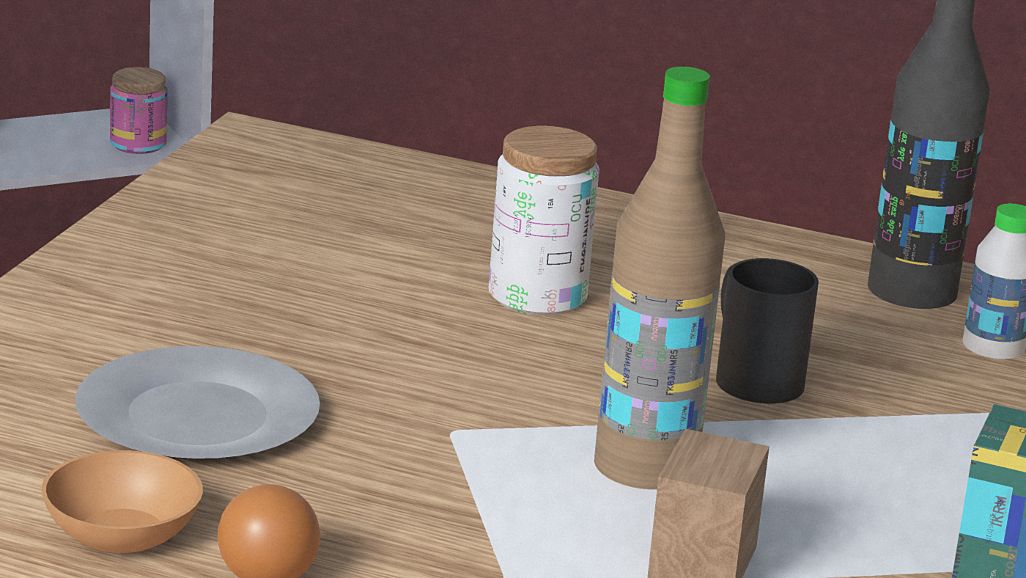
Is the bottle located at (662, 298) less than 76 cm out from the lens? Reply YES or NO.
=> NO.
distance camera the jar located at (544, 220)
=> 209 cm.
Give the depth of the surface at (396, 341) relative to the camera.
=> 207 cm.
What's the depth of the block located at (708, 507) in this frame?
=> 173 cm.
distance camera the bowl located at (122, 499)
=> 180 cm.
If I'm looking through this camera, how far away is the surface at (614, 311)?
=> 184 cm.
